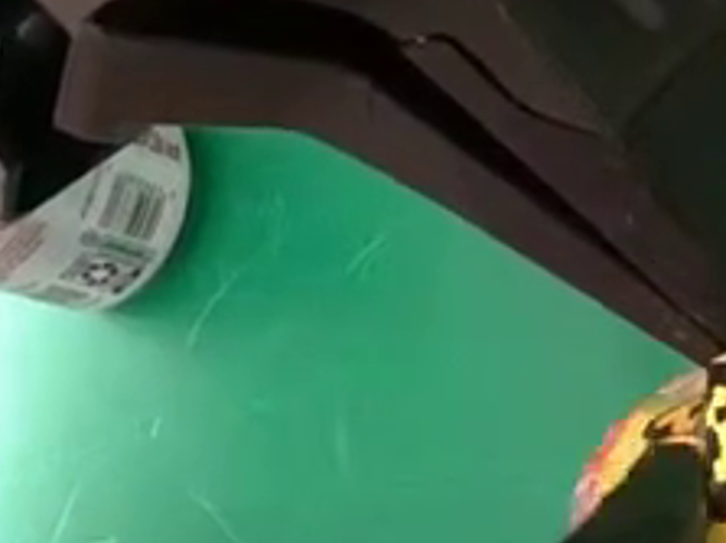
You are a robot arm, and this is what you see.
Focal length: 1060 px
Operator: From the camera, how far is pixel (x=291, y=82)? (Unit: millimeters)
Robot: around 110 mm
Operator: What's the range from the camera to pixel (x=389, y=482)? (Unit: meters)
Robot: around 0.263 m
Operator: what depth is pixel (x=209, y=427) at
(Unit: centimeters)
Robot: around 30.4 cm
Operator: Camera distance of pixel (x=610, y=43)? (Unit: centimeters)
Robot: around 8.8 cm
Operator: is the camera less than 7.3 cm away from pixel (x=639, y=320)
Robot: no
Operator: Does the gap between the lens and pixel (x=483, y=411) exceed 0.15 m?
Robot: yes
